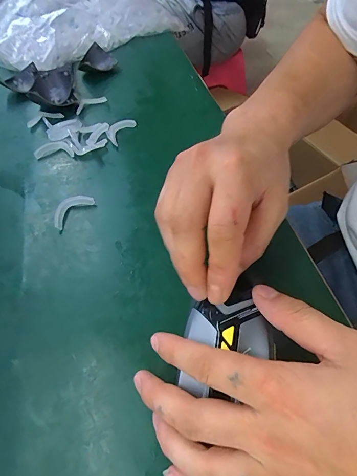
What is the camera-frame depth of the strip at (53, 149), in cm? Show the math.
Opposite edges: (33, 153), (73, 150)
True span parallel to the image plane ≈ 4.8 cm
Span in pixels = sqrt((73 - 33)^2 + (153 - 150)^2) = 40 px
Focal length ≈ 310 px
Depth = focal length * true span / span in pixels = 310 * 4.8 / 40 = 37.2 cm
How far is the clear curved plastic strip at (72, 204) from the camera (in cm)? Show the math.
Opposite edges: (54, 226), (92, 197)
True span parallel to the image plane ≈ 4.9 cm
Span in pixels = sqrt((92 - 54)^2 + (226 - 197)^2) = 48 px
Depth = focal length * true span / span in pixels = 310 * 4.9 / 48 = 31.6 cm
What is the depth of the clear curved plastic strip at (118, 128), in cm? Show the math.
Opposite edges: (134, 120), (113, 144)
True span parallel to the image plane ≈ 4.1 cm
Span in pixels = sqrt((134 - 113)^2 + (144 - 120)^2) = 32 px
Depth = focal length * true span / span in pixels = 310 * 4.1 / 32 = 39.7 cm
